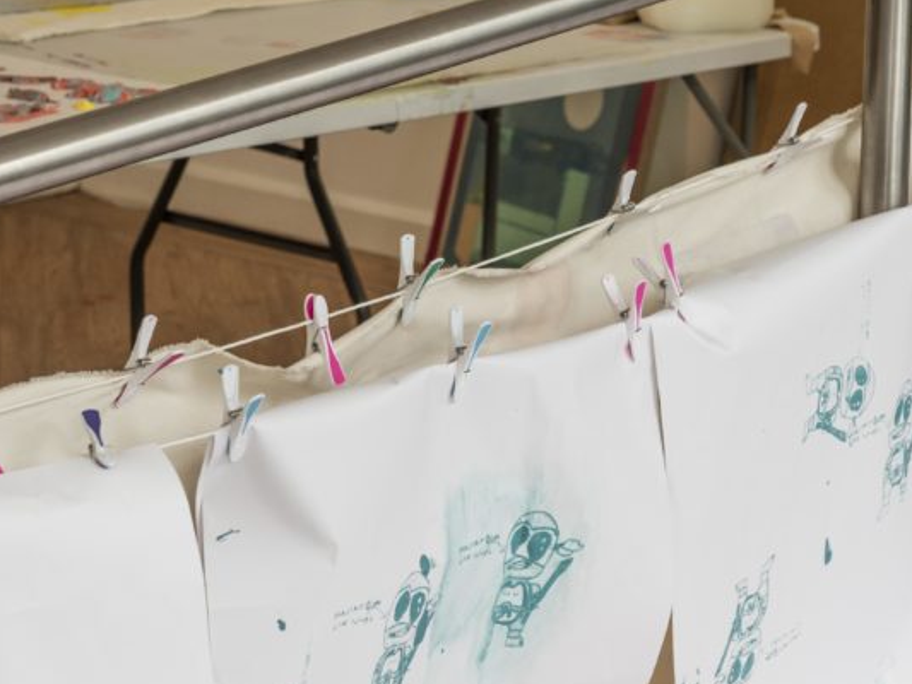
Can you tell how far the blue clothespin at (x=236, y=412) is from the camera in feet? Roughly is fine. Answer in JSON.
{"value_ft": 7}
Tell me the distance between the camera and the railing vertical post at (x=888, y=67). Give it in feet. Roughly is fine. Answer in JSON.
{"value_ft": 9}
